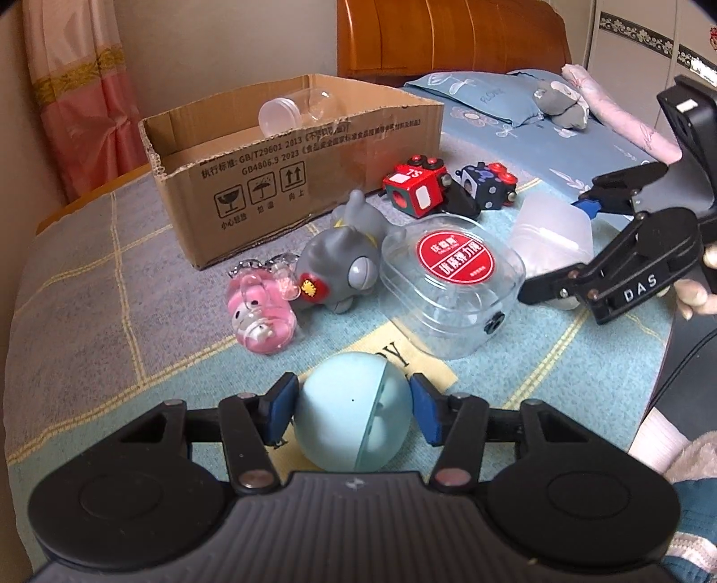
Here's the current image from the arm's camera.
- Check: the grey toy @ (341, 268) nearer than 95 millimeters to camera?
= No.
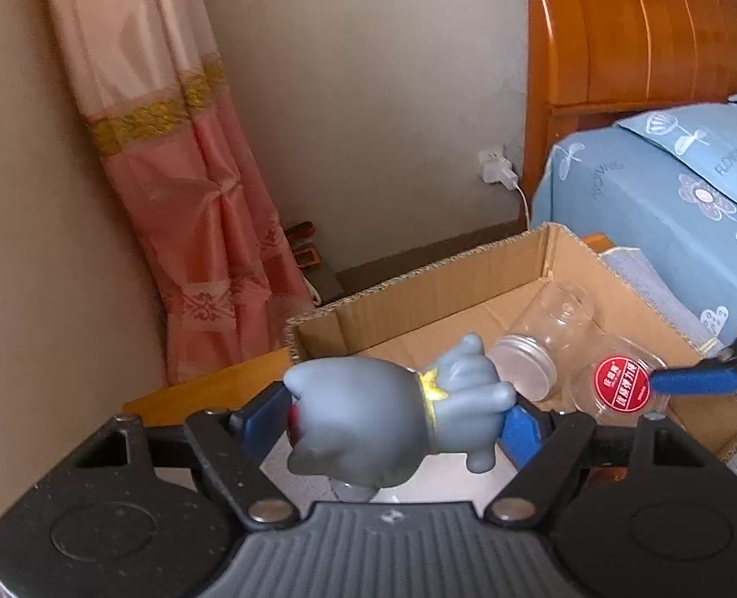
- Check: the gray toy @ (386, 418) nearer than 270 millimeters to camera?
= Yes.
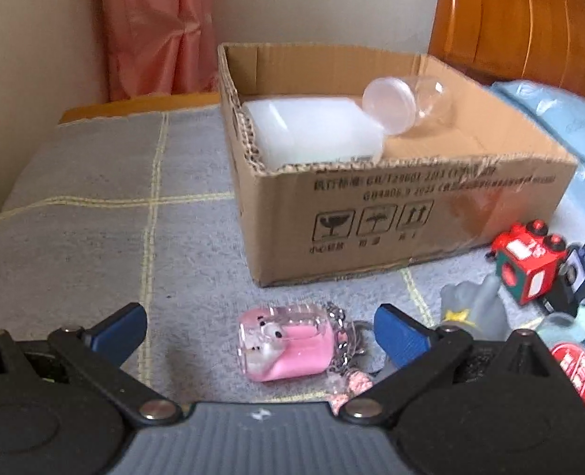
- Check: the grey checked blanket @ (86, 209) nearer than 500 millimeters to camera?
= Yes.
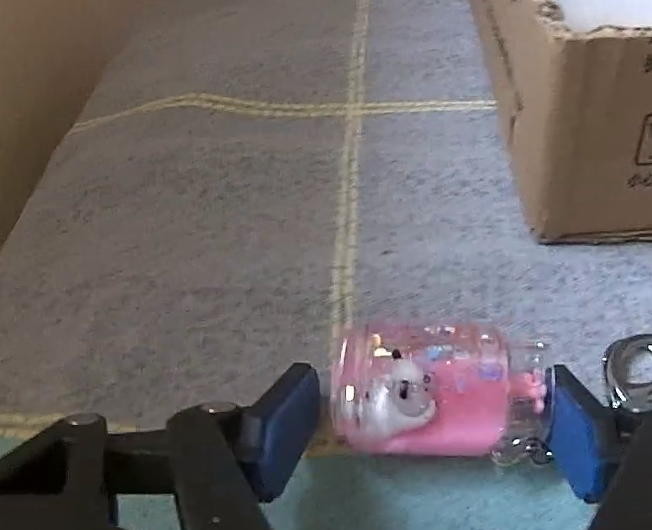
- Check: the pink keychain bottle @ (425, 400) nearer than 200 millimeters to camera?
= Yes.
